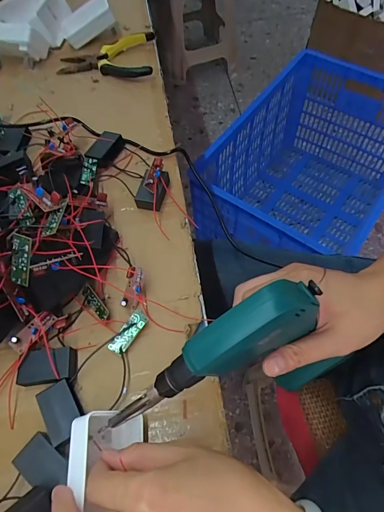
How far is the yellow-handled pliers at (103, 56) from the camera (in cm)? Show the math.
Edge pixels: (56, 73), (154, 34)
Actual size across the line of sight ≈ 16.8 cm
Size in the image = √((154 − 56)² + (73 − 34)²) = 105 px
Focal length ≈ 340 px
Distance = focal length × actual size ÷ size in the image = 340 × 16.8 ÷ 105 = 54.4 cm
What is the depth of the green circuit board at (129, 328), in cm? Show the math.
Edge pixels: (144, 313), (113, 352)
Actual size across the line of sight ≈ 4.8 cm
Size in the image = √((144 − 113)² + (352 − 313)²) = 50 px
Distance = focal length × actual size ÷ size in the image = 340 × 4.8 ÷ 50 = 32.6 cm
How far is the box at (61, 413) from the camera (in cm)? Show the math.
Edge pixels: (46, 388), (68, 439)
Actual size across the line of sight ≈ 4.9 cm
Size in the image = √((68 − 46)² + (439 − 388)²) = 56 px
Distance = focal length × actual size ÷ size in the image = 340 × 4.9 ÷ 56 = 29.8 cm
